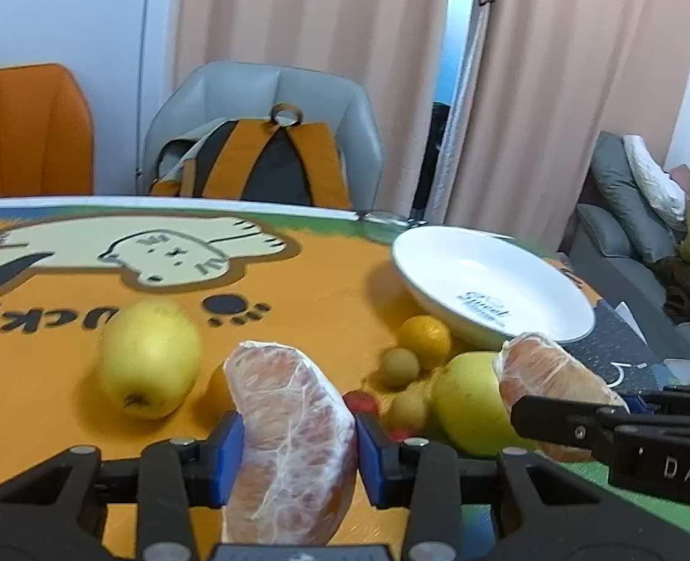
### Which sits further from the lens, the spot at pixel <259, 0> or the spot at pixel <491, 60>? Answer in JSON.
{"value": "spot at pixel <491, 60>"}

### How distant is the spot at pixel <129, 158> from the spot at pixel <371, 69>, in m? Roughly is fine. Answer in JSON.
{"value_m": 0.9}

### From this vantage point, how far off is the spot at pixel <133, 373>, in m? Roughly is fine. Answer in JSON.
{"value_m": 0.2}

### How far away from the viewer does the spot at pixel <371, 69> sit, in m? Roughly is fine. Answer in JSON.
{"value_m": 1.5}

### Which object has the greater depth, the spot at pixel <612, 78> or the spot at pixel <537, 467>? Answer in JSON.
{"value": "spot at pixel <612, 78>"}

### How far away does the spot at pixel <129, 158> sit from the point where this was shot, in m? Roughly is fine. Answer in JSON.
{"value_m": 1.0}

